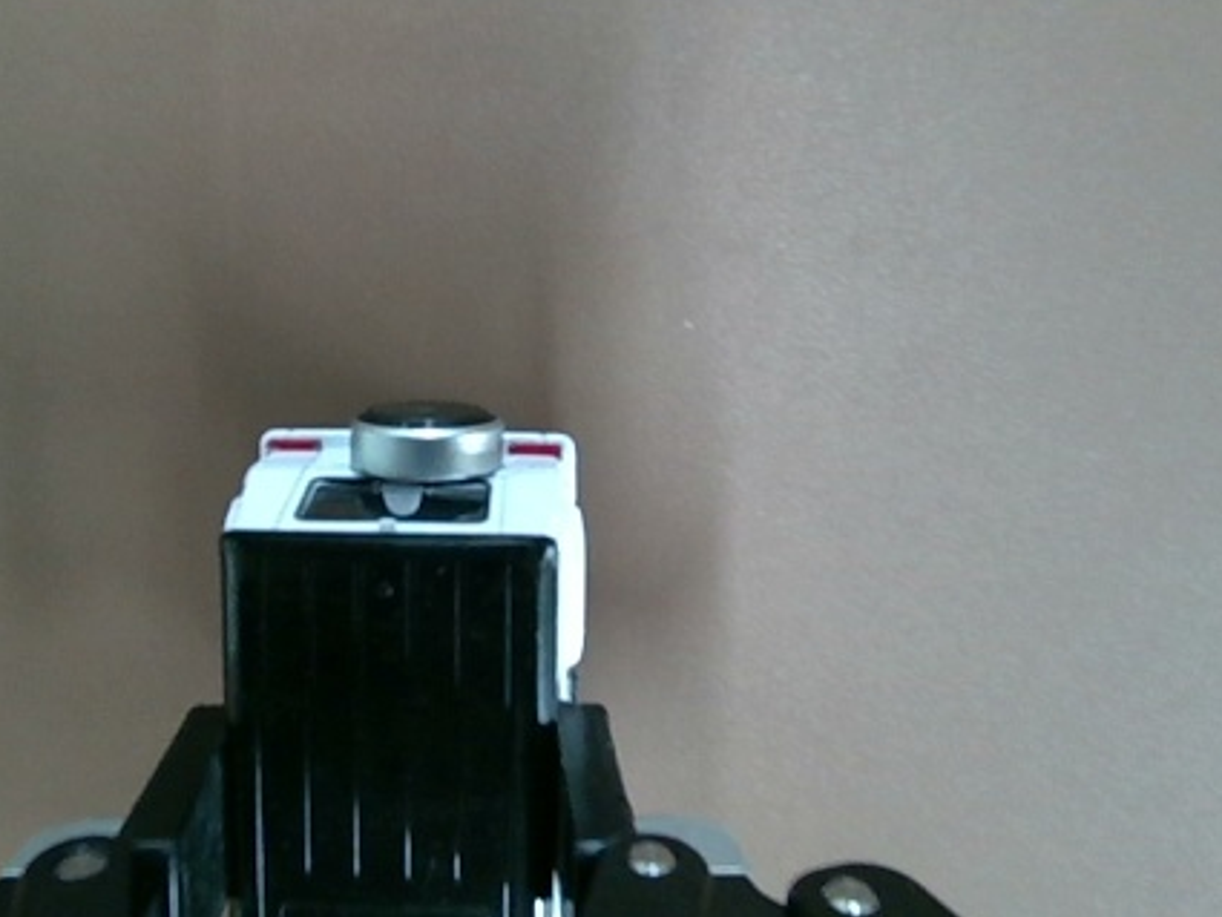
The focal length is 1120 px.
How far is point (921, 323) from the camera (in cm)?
17.8
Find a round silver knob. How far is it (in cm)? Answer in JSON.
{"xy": [406, 444], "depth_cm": 14.4}
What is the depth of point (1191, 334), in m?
0.17
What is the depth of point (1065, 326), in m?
0.18
